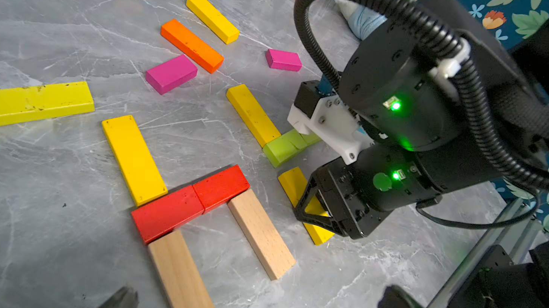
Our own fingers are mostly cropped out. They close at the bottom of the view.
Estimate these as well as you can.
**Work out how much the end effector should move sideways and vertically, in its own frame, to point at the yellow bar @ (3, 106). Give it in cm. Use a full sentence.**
The alignment correction needed for the yellow bar @ (3, 106) in the gripper's own frame is 23.3 centimetres to the left and 2.4 centimetres up.

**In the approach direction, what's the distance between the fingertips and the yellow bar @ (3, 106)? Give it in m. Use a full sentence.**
In the pointing direction, the distance still to close between the jaws and the yellow bar @ (3, 106) is 0.157 metres.

